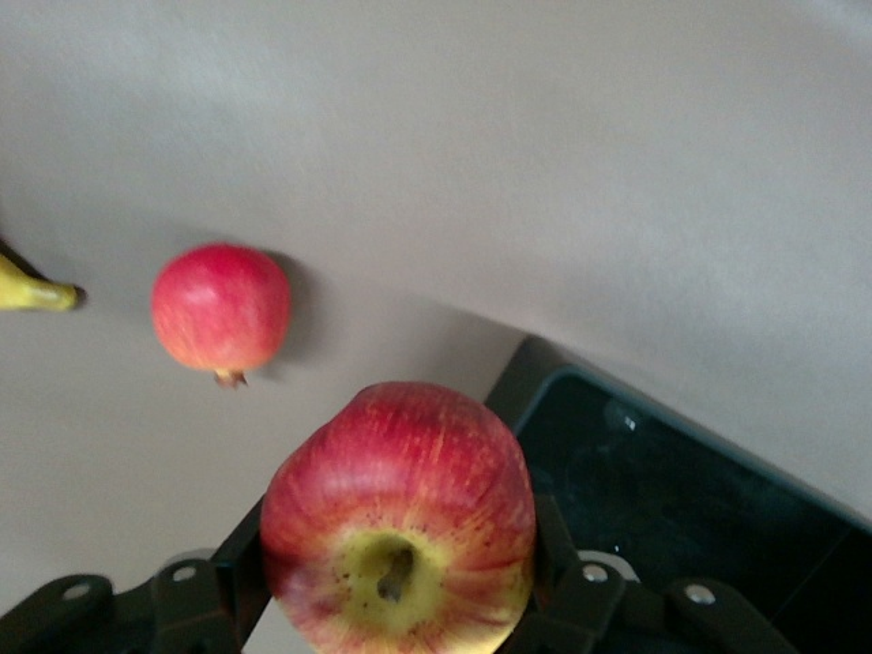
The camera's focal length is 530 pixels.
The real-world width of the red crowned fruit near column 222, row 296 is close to 3.0 inches.
